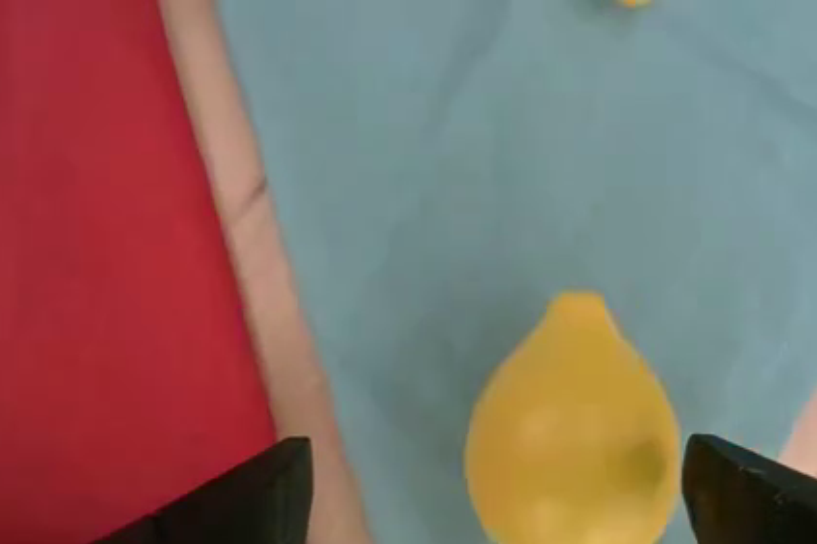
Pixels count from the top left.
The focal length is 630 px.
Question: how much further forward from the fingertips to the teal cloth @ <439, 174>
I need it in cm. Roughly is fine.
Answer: 5 cm.

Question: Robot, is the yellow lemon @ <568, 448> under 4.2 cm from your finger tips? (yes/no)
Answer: Yes.

